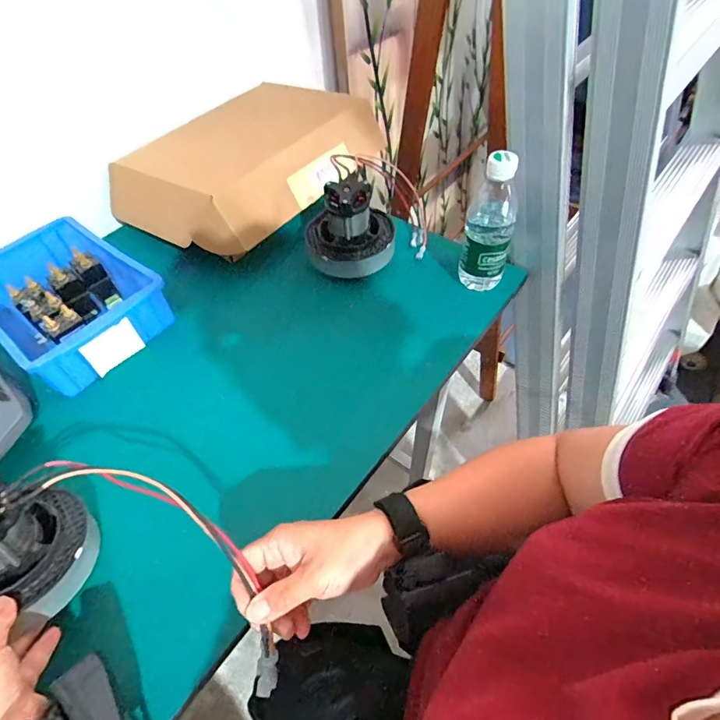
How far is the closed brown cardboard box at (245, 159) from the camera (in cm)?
72.6
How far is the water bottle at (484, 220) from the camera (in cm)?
55.9
